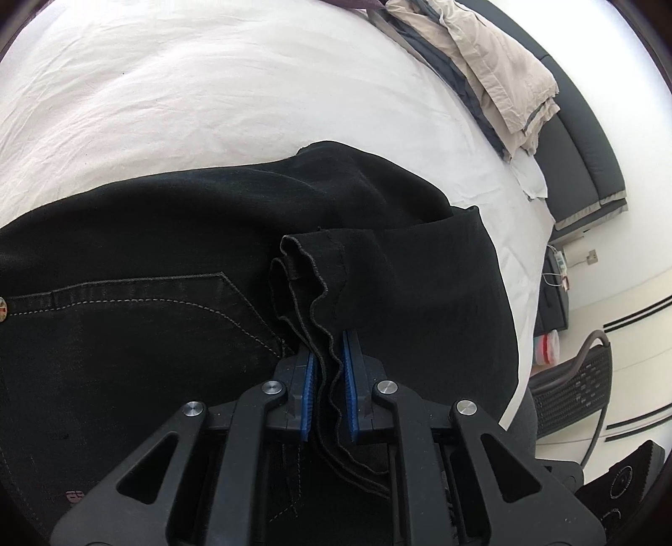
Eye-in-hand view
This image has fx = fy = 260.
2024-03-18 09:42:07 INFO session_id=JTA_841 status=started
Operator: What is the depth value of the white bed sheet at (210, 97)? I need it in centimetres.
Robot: 16.7 cm
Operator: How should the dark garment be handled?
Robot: Pinch the fabric firmly between the fingers and lift it slowly so it doesn't snag or slip.
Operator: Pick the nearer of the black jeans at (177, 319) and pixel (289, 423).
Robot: Pixel (289, 423)
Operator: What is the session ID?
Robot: JTA_841
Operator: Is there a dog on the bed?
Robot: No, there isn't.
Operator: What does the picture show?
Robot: A gripper with two fingers is at a fold of black clothing lying on a bed with a white sheet, with more clothes and a chair in the background.
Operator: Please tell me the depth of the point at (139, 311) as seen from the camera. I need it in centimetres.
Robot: 9.7 cm
